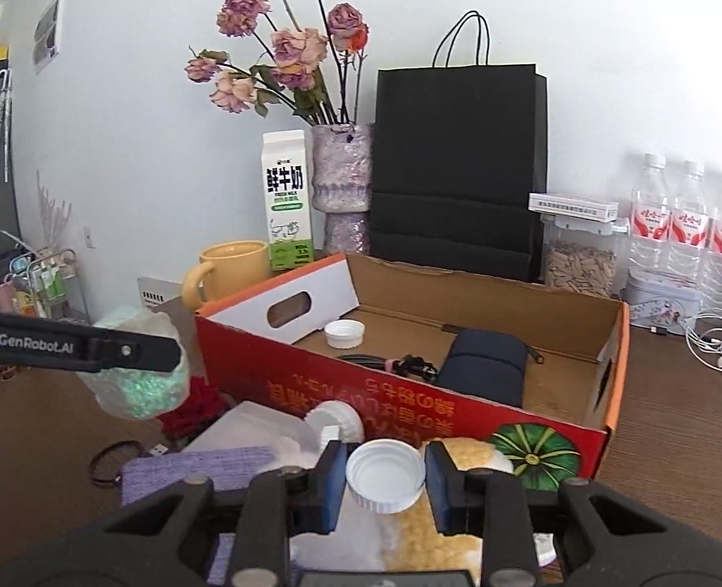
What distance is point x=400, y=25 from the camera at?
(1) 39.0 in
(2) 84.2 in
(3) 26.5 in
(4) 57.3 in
(3)

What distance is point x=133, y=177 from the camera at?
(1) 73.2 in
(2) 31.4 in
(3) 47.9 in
(3)

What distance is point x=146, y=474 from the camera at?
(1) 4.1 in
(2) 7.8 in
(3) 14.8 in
(2)

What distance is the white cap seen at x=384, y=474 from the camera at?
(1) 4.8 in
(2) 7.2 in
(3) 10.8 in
(1)

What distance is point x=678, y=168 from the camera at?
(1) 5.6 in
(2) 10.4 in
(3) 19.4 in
(3)

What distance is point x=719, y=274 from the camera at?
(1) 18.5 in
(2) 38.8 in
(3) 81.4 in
(1)

